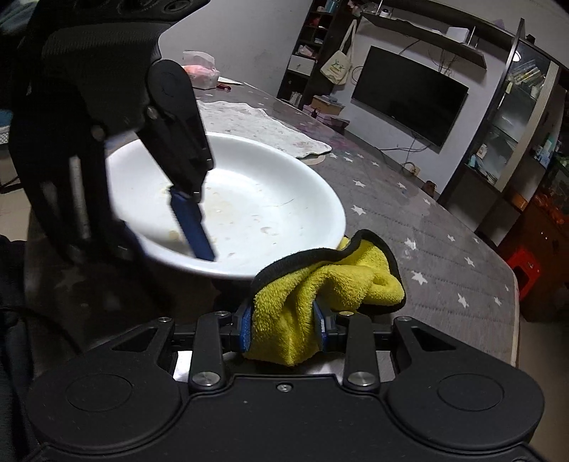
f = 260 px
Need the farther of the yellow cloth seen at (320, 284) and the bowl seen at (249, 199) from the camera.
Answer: bowl
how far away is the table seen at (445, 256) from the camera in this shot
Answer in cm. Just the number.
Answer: 35.2
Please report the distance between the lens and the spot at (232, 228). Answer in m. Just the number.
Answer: 0.239
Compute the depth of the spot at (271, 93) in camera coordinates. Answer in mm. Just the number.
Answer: 2654
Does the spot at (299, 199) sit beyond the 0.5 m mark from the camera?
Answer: nope
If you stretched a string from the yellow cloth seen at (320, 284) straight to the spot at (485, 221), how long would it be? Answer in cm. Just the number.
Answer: 225.6
